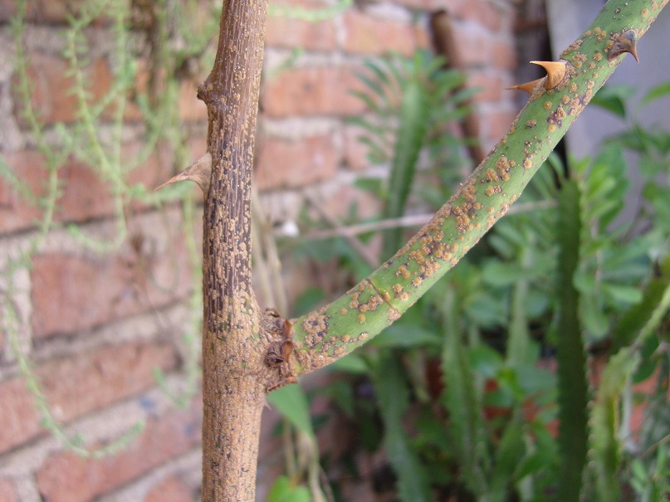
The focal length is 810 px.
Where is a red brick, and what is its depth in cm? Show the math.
Position in the image: (104, 286)
Edge pixels: (32, 304), (185, 265)
Apparent size = √((185 - 32)² + (304 - 265)²) = 158 px
Real size ≈ 12.0 cm
Distance from the camera = focal length · real size / apparent size = 810 · 12.0 / 158 = 61.5 cm
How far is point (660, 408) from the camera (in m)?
0.637
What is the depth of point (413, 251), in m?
0.403
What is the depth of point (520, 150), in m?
0.401
